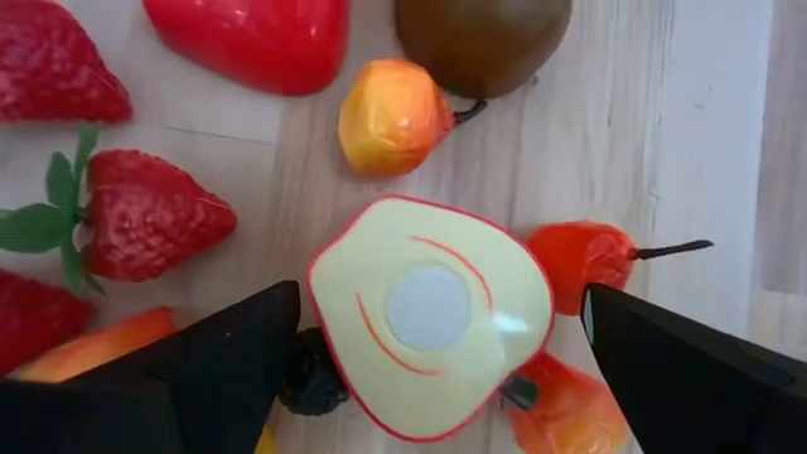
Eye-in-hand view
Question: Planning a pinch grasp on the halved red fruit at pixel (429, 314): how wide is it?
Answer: It's about 5.2 centimeters across.

